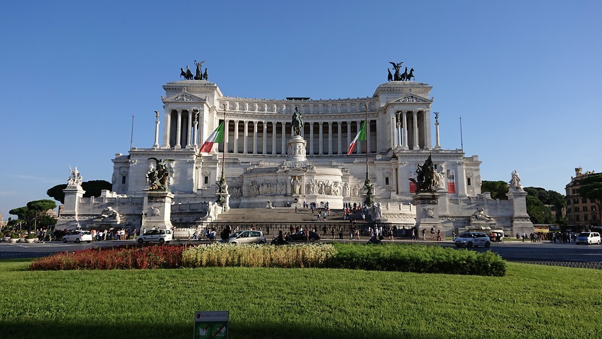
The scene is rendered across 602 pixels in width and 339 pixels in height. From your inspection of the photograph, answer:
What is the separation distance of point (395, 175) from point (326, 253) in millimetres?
62746

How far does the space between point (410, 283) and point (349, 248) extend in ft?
16.0

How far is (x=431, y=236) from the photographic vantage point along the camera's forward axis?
112ft

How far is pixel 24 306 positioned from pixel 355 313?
7066 mm

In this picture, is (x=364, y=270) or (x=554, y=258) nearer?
(x=364, y=270)

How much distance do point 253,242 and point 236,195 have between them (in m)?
40.6

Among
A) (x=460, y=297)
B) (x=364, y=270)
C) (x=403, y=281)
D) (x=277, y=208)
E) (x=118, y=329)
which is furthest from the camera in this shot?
(x=277, y=208)

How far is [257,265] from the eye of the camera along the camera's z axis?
49.0 feet

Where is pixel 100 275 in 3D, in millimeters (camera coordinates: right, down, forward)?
(-6219, 3287, 12570)

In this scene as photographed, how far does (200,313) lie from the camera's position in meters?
4.20

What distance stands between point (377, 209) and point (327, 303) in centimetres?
3575

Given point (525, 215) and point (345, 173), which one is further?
point (345, 173)

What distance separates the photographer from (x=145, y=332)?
6.95 meters

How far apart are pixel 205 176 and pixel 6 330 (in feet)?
227

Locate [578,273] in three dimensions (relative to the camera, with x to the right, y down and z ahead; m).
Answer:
(9.73, 3.66, 14.24)

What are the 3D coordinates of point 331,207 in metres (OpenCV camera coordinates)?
(4.47, 5.60, 59.97)

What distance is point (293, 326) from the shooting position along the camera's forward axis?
7398mm

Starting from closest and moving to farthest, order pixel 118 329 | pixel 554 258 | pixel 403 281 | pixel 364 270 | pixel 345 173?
1. pixel 118 329
2. pixel 403 281
3. pixel 364 270
4. pixel 554 258
5. pixel 345 173

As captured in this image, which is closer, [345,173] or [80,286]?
[80,286]

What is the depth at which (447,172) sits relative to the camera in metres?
73.4

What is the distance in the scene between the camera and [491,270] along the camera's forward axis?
1361 centimetres

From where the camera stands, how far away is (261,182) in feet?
206

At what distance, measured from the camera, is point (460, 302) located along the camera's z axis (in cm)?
927
